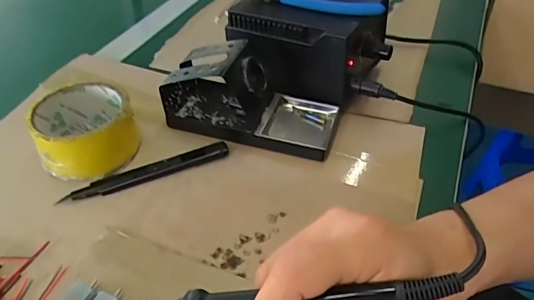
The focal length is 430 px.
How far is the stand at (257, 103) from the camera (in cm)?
41.7
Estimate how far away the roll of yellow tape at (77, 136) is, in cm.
39.2
